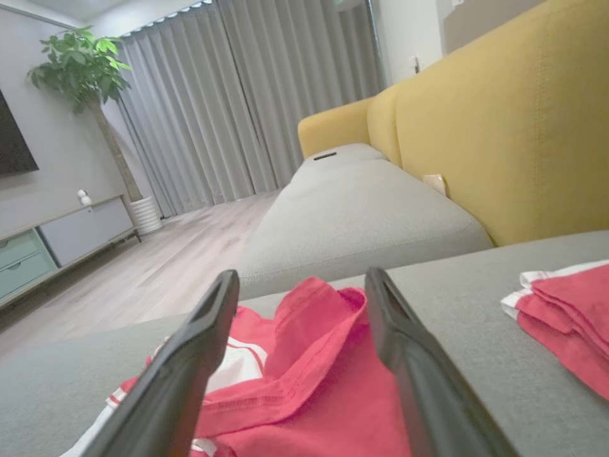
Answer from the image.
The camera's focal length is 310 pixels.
Input: Need depth of the spot at (486, 112) from the camera. In m, please. Roughly is fine. Reply in plain English.
Output: Estimated at 0.6 metres.
Input: ok so the spot at (14, 212) and the spot at (121, 28), which one is further away from the camera in this shot
Reply in plain English.
Output: The spot at (121, 28) is deeper.
Input: What's the camera depth reading for the spot at (47, 38)? In m, please. Roughly is fine. Reply in plain English.
Output: I'd say 2.9 metres.
Input: How far off is the spot at (219, 247) from whoever took this picture? In m, please. Roughly is fine. Reply in plain English.
Output: Looks like 2.2 metres.
